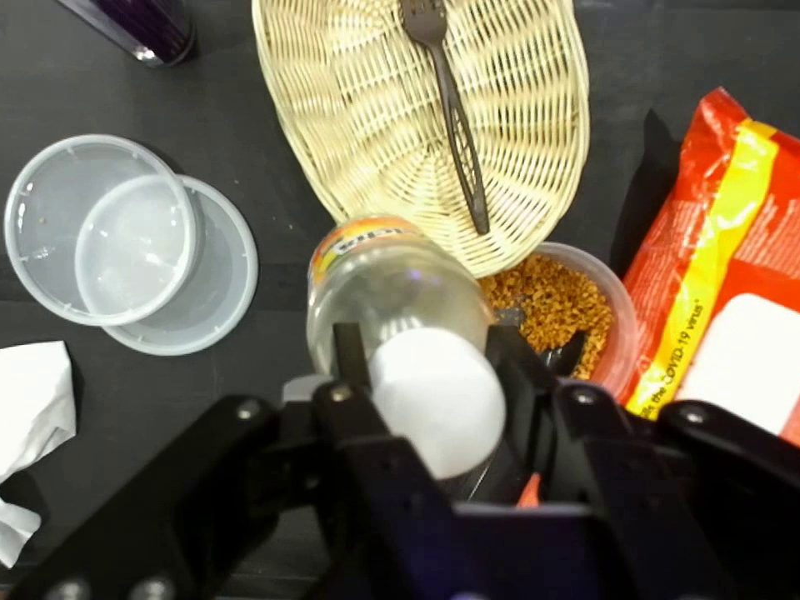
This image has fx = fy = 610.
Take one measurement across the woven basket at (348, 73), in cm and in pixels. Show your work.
Real size ~ 15.9 cm
Edge pixels: (287, 138), (587, 138)
Apparent size = 587 - 287 = 300 px
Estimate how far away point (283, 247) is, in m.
0.398
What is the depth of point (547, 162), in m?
0.343
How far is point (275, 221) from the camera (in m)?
0.396
